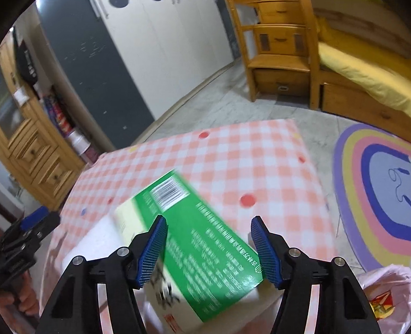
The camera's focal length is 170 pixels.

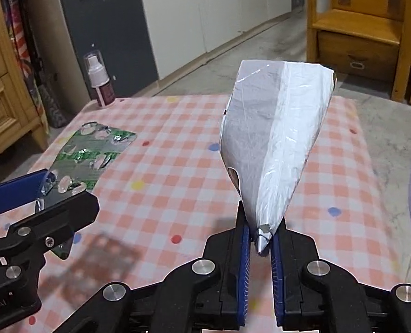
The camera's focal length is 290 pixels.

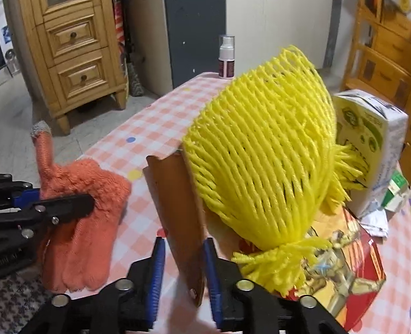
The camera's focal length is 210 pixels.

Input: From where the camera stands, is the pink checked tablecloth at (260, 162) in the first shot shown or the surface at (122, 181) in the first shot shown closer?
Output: That's the pink checked tablecloth at (260, 162) in the first shot shown.
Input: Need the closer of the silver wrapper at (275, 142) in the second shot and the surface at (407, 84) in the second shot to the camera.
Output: The silver wrapper at (275, 142) in the second shot, it seems.
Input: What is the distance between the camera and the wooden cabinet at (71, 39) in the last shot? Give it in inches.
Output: About 28 in from the camera.
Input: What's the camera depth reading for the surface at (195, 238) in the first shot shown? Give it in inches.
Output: Around 4 in.
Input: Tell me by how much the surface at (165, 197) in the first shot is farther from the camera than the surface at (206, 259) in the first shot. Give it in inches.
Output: 2 in behind.
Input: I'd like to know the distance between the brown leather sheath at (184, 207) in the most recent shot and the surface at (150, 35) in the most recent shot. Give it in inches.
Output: Best guess: 46 in.
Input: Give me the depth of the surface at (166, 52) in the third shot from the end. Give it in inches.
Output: It's roughly 42 in from the lens.
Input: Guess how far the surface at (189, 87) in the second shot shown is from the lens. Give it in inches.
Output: It's about 55 in away.
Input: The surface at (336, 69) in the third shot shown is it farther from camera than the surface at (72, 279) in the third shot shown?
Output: yep
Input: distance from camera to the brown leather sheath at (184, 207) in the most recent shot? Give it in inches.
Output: Roughly 6 in from the viewpoint.
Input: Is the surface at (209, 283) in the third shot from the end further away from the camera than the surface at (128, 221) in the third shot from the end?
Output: nope
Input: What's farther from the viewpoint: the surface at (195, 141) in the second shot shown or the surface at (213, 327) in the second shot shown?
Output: Probably the surface at (195, 141) in the second shot shown.
